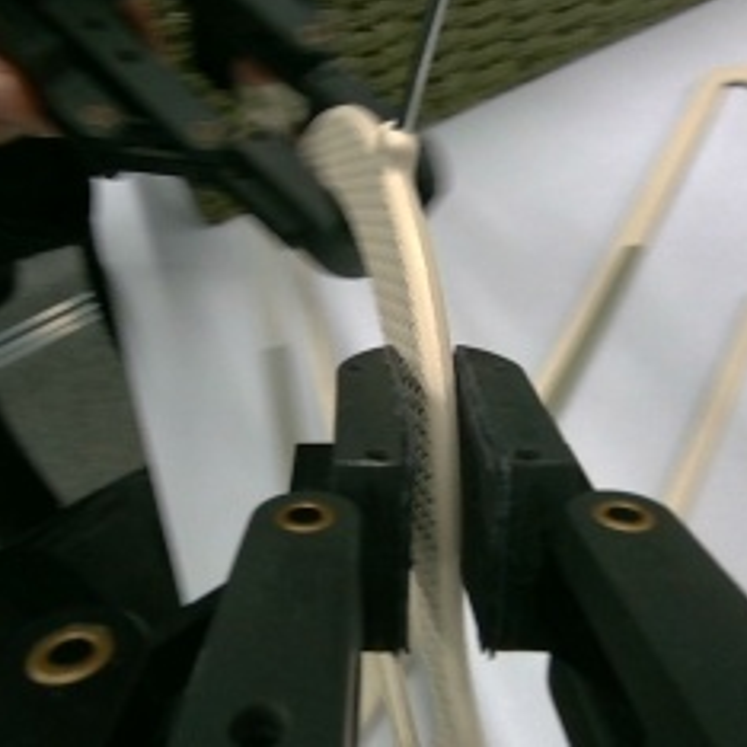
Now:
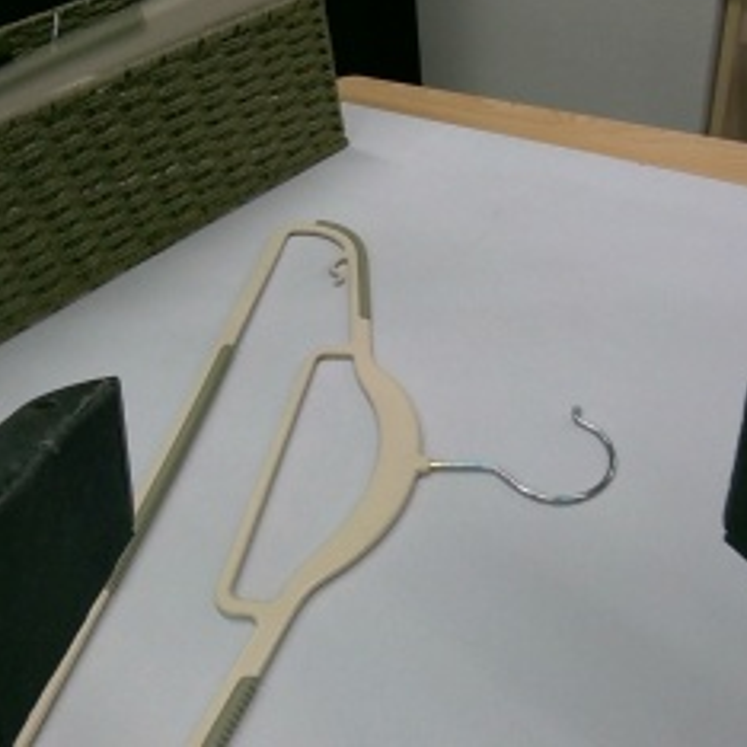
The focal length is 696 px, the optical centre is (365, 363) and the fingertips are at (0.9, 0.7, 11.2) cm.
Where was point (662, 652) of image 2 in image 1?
out of view
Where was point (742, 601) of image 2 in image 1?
out of view
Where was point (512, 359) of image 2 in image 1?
out of view
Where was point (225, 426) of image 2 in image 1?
[625, 368]
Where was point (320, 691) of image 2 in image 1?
out of view
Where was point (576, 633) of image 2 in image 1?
out of view
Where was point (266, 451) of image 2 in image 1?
[689, 426]
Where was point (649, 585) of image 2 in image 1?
out of view
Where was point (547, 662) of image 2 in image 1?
out of view
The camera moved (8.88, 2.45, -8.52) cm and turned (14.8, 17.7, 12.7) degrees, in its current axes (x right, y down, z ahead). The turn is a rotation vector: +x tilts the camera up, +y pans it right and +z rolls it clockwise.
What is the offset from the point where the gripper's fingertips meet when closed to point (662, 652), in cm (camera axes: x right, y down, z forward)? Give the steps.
Match in image 1: out of view, so can't triangulate
Depth by eye ≈ 22.4 cm
Right of the camera = (x - centre x) * depth / focal length = (662 - 365) * 22.4 / 696 = 9.6 cm
Down from the camera = (y - centre y) * depth / focal length = (652 - 363) * 22.4 / 696 = 9.3 cm
From the fingertips = (right, down, depth) - fingertips = (9.6, 9.3, 22.4) - (0.9, 0.7, 11.2) = (8.7, 8.6, 11.2) cm
Between the fingers? no
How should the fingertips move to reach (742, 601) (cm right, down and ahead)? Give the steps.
Match in image 1: out of view, so can't triangulate
Depth by eye ≈ 23.3 cm
Right of the camera ≈ 12.7 cm
Down from the camera ≈ 8.1 cm
From the fingertips = (right, down, depth) - fingertips = (12.7, 8.1, 23.3) - (0.9, 0.7, 11.2) = (11.8, 7.4, 12.1) cm
Between the fingers? no
